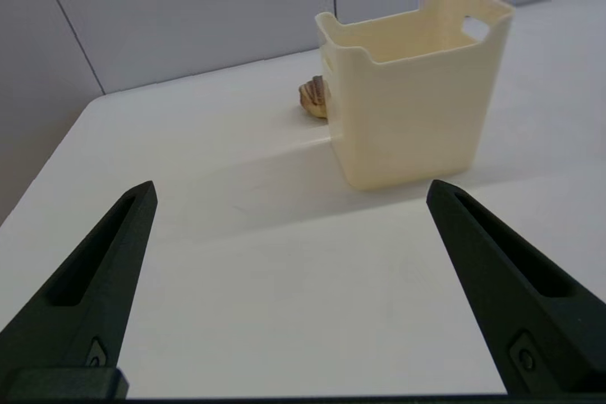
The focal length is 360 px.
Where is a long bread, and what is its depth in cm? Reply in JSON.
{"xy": [313, 96], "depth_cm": 39.9}
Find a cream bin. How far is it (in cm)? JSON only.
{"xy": [410, 118], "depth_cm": 26.8}
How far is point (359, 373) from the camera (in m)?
0.201
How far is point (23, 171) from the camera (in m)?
0.661
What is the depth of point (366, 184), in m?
0.310
